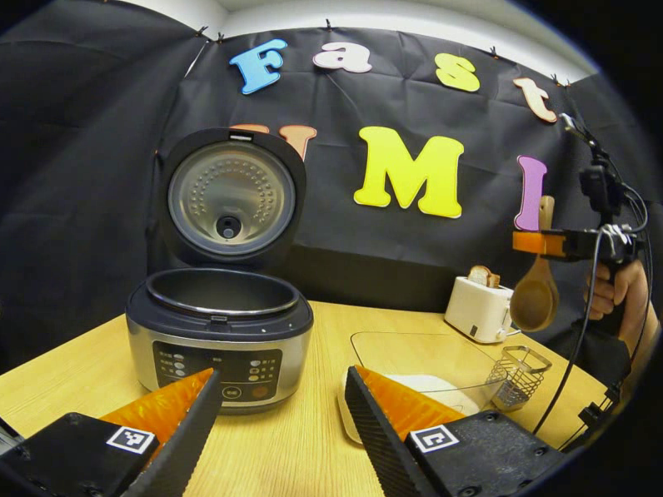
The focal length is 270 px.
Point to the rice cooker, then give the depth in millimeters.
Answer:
(220,335), 190 millimeters

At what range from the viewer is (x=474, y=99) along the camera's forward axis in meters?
0.69

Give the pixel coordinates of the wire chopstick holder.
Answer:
(514,375)

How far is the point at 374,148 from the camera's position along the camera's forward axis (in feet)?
2.46

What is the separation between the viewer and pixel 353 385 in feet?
0.41

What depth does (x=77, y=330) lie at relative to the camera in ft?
1.67

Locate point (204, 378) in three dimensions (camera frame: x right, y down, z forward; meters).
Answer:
(-0.066, 0.080, 0.114)

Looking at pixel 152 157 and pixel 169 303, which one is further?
pixel 152 157

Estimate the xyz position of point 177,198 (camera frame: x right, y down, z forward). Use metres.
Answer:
(-0.216, -0.085, 0.325)

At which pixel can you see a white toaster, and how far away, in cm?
(481, 305), 57.7 cm

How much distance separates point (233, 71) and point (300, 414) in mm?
1228

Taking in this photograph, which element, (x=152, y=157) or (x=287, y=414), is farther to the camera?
(x=152, y=157)

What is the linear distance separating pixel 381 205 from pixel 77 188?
3.080ft

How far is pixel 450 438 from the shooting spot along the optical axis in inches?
2.32

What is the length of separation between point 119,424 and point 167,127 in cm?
105.1

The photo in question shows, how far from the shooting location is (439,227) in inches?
28.73

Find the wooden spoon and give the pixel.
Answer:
(535, 293)

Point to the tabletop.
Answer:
(273,469)

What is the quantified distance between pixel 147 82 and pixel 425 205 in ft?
3.63

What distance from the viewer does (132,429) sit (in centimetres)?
4.9

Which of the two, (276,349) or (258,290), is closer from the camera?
(276,349)

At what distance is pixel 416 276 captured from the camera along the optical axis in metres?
0.75
